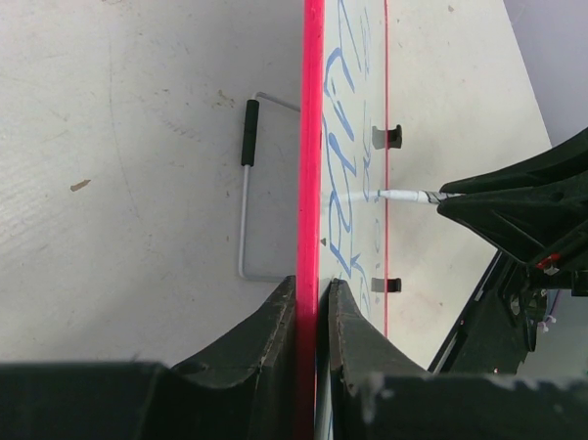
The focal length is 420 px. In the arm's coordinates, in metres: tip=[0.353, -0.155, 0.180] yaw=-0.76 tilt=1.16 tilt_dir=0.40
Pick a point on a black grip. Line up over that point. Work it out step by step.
Black grip: pixel (250, 134)
Where the gripper would land: (145, 286)
Gap right in the picture ≈ 0.075 m
Gap up in the picture ≈ 0.122 m
Picture right, in the arm's axes = (cos(yaw), sin(yaw)) = (cos(-0.76), sin(-0.76)) = (0.725, -0.689)
Picture up, in the arm's axes = (-sin(yaw), cos(yaw)) = (0.689, 0.725)
Move = gap right × picture right + gap up × picture up = 0.075 × (0.725, -0.689) + 0.122 × (0.689, 0.725) = (0.138, 0.037) m
Target = tip + move = (0.353, -0.155) + (0.138, 0.037) = (0.491, -0.118) m
Length of the move = √(0.138² + 0.037²) = 0.143 m
Lined up before moving (within 0.02 m)? 0.143 ≥ 0.02, so no
